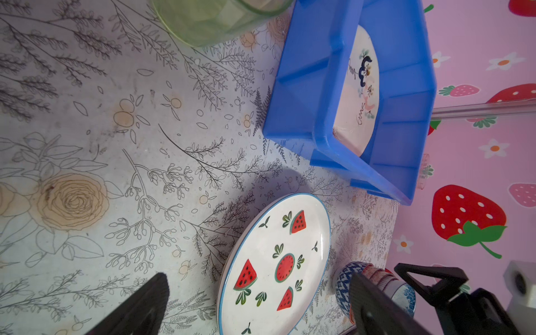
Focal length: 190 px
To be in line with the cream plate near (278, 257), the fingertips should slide 27 mm to the right.
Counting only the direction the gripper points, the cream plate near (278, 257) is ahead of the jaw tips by 122 mm.
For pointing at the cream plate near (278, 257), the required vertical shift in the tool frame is down.
